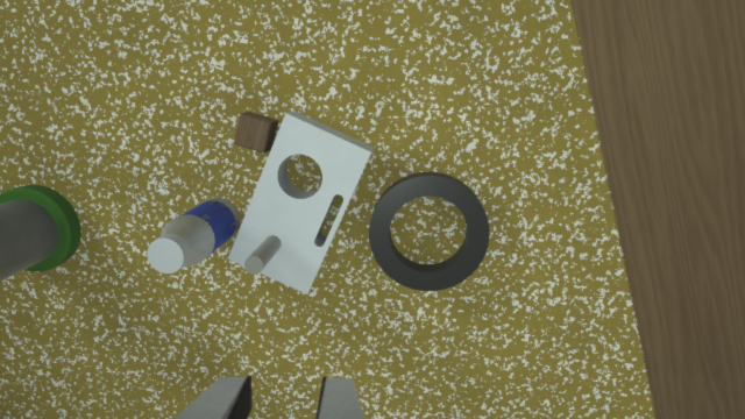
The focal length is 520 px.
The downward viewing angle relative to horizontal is 76 deg.
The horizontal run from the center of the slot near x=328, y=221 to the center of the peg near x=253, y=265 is 5.9 cm.
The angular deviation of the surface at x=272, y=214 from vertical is 90 deg.
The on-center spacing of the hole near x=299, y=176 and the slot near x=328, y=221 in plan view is 4.9 cm.
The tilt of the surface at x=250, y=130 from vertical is 90 deg.
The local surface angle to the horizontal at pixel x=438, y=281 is 0 deg.
